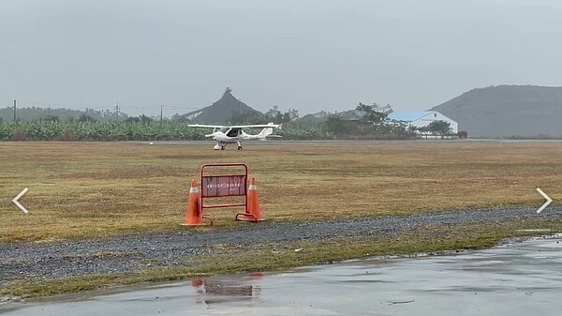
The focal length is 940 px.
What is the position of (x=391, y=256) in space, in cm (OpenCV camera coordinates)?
(159, 142, 1352)

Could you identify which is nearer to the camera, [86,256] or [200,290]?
[200,290]

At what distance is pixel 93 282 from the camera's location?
36.2 feet

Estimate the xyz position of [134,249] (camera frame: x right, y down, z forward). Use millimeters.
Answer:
(-2252, 1410, 14414)

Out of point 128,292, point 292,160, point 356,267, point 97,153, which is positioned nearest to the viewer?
point 128,292

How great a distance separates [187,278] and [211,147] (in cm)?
6670

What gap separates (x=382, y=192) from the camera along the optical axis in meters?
28.0

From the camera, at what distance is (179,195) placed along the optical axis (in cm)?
2653

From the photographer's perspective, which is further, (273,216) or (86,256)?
(273,216)

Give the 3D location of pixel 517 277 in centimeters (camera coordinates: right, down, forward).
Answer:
(284, 143, 1128)

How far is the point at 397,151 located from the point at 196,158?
71.2 ft

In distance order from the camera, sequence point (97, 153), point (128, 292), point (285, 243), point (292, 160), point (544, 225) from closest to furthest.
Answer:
1. point (128, 292)
2. point (285, 243)
3. point (544, 225)
4. point (292, 160)
5. point (97, 153)

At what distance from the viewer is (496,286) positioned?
34.7ft

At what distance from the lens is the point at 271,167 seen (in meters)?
44.0

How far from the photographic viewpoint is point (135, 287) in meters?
10.7

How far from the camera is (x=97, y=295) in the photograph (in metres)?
10.1

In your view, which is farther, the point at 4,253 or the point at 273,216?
the point at 273,216

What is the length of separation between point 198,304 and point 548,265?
16.9ft

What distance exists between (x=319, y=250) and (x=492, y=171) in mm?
28671

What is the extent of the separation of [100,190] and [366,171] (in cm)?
1586

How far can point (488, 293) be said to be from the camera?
1005cm

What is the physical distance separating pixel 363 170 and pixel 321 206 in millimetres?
19312

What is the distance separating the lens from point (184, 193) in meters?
27.3
